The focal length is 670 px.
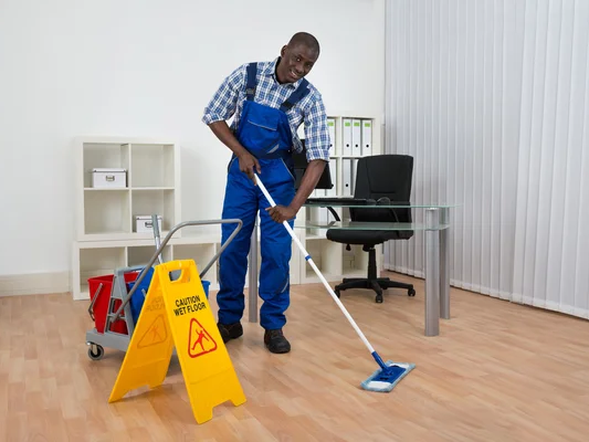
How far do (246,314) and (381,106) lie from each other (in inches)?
101

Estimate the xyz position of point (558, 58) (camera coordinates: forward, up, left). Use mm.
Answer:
(3919, 964, -1562)

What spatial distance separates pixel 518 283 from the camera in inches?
169

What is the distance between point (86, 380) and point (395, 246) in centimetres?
351

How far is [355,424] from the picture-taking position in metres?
2.24

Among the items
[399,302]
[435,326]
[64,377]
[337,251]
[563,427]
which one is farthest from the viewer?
[337,251]

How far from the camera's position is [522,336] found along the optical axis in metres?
3.46

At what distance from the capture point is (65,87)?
477 cm

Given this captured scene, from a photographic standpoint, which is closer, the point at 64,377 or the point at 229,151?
the point at 64,377

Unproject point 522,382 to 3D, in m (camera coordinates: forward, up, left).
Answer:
(2.68, -0.66, -0.92)

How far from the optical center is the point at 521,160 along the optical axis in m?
4.24

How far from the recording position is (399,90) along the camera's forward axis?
5.57 m

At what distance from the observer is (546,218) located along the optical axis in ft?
13.3

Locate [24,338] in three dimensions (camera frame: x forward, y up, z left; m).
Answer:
(3.45, -0.61, 1.39)

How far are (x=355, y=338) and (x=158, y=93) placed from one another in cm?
259

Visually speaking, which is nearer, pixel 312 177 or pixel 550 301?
pixel 312 177

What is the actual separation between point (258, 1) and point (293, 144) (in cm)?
256

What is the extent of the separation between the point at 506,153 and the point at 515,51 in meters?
0.65

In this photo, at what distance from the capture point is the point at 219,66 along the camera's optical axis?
5.19 m

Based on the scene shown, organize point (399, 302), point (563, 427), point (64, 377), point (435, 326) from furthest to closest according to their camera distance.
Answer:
1. point (399, 302)
2. point (435, 326)
3. point (64, 377)
4. point (563, 427)

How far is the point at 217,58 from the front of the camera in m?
5.19

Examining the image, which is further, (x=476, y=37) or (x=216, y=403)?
(x=476, y=37)

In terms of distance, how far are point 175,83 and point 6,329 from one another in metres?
2.27
